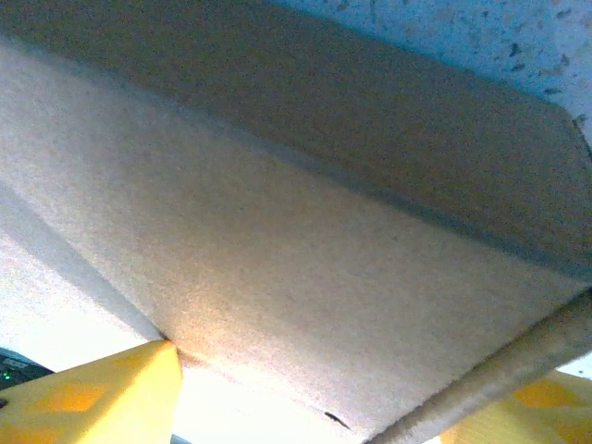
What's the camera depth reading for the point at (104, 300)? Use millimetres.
94 mm
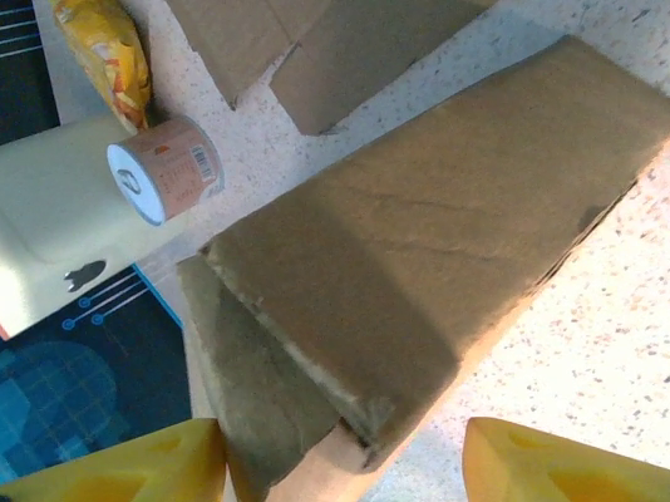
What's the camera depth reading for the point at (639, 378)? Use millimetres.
226 mm
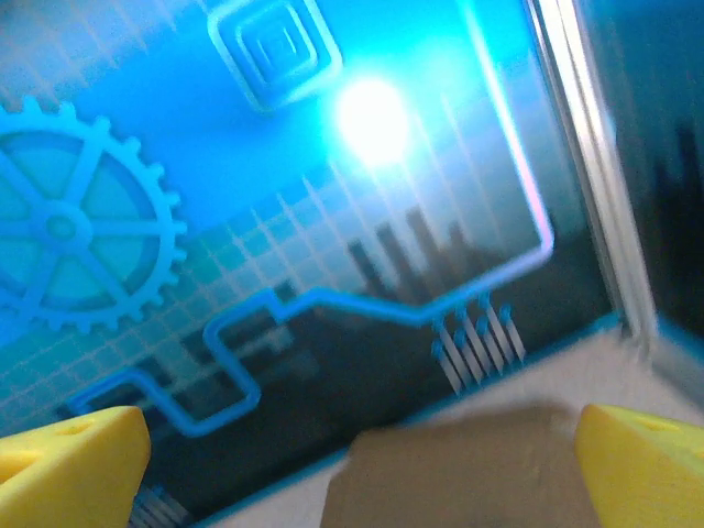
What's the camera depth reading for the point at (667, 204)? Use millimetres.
474 mm
